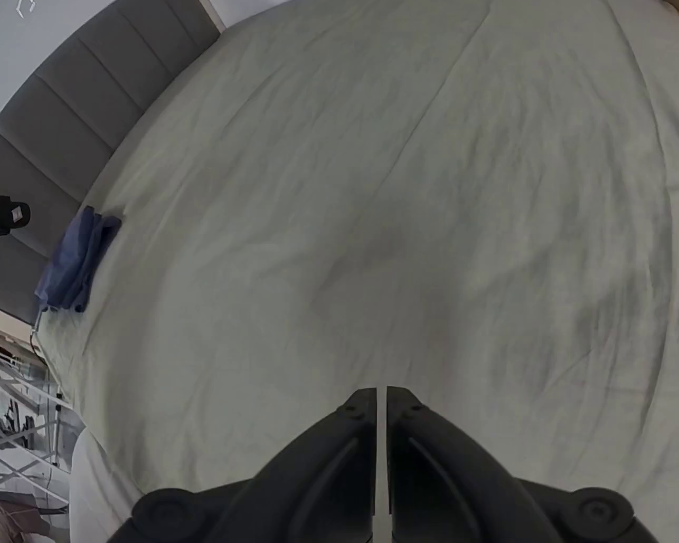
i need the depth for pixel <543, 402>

around 126 mm

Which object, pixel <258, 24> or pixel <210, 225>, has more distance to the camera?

pixel <258, 24>

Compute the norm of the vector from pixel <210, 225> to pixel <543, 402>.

around 306 mm

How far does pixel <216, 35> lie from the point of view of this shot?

around 813 mm

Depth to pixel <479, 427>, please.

around 135 mm

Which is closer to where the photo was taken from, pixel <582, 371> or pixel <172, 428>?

pixel <582, 371>

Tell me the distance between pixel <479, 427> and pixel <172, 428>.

around 228 mm

